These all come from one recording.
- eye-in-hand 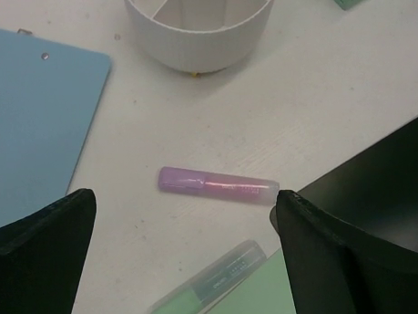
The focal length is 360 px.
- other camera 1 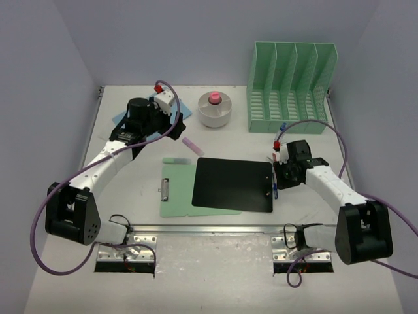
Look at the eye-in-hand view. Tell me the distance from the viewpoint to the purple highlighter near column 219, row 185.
around 34.9 cm
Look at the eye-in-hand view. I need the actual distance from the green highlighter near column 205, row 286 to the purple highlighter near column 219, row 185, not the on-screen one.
around 9.4 cm
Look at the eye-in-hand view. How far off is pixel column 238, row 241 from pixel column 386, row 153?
around 17.8 cm
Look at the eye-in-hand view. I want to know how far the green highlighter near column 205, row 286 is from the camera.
around 32.6 cm
